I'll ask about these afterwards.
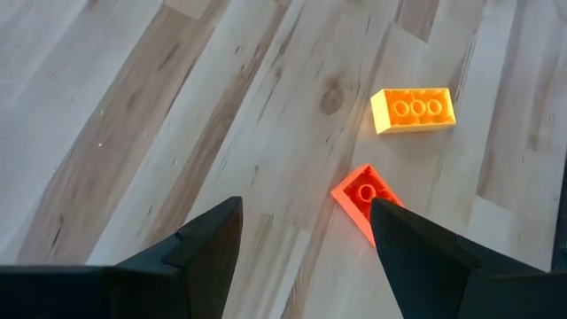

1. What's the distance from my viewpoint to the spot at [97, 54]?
It's roughly 203mm from the lens.
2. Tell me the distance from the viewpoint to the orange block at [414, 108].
Approximately 236mm.
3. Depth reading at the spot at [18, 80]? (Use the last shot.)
It's about 188mm away.
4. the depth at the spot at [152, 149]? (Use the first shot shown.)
200mm.
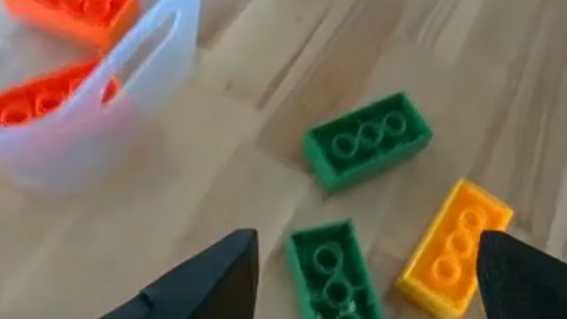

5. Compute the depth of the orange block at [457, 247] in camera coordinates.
Close to 253mm.
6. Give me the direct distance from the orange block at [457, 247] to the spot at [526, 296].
The distance is about 179mm.
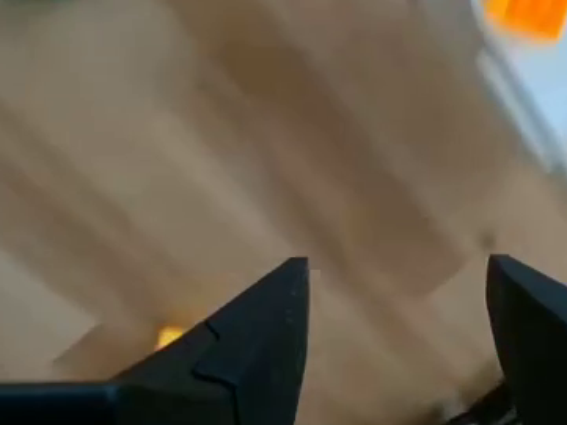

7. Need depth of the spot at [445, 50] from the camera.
Around 242mm.
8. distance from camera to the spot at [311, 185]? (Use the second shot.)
Estimated at 281mm.
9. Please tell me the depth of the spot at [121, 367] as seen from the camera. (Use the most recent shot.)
Roughly 283mm from the viewpoint.
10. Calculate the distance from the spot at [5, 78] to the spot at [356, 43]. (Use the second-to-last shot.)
Looks like 201mm.
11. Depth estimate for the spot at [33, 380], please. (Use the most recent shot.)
285mm from the camera.
